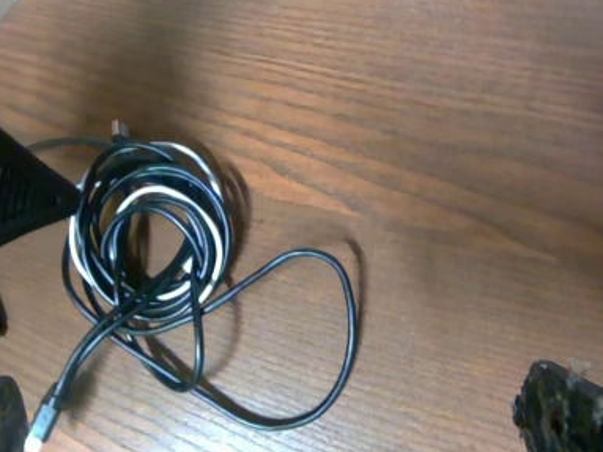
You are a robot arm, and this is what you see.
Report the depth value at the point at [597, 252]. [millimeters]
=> About 275 millimeters
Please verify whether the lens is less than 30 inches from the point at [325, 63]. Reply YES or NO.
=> YES
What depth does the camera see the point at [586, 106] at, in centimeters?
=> About 29.8 centimeters
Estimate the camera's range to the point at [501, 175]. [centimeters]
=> About 29.5 centimeters
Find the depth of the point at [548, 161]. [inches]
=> About 11.5 inches
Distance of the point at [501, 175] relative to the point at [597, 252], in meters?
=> About 0.062 meters
